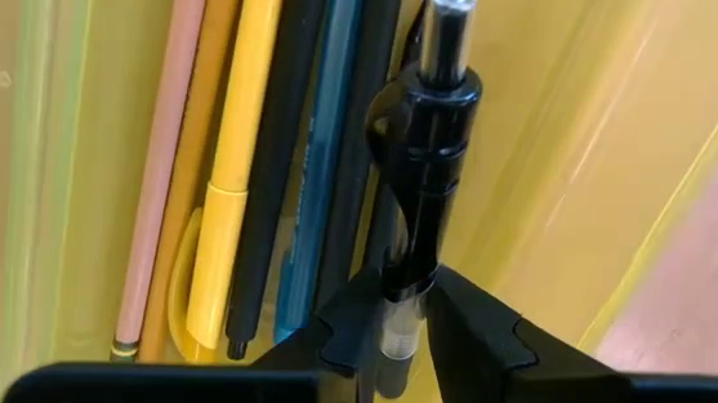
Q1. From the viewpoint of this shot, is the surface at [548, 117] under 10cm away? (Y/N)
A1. N

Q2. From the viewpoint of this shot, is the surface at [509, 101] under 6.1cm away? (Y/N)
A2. N

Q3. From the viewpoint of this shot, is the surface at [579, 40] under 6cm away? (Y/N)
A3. N

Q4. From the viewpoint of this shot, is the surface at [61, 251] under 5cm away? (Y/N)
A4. N

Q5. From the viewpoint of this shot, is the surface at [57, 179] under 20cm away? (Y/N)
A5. Y

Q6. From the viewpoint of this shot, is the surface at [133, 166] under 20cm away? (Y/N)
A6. Y

